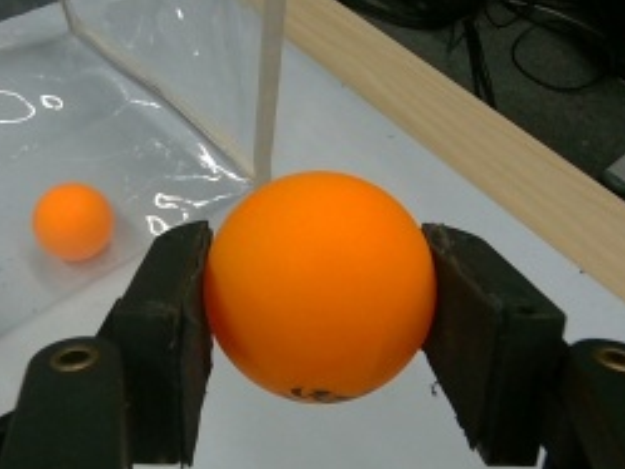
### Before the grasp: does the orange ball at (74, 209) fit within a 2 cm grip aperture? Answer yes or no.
No

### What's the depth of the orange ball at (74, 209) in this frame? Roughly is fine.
The z-distance from the camera to the orange ball at (74, 209) is 27 cm.

